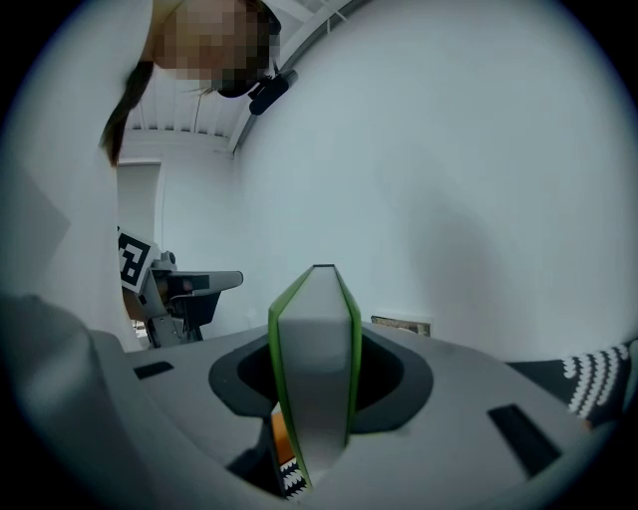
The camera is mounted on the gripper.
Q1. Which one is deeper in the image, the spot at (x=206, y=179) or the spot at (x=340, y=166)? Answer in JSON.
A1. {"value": "spot at (x=206, y=179)"}

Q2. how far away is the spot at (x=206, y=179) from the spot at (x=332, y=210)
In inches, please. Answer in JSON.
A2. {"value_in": 79.1}

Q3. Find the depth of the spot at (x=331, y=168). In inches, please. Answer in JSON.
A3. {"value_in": 26.0}

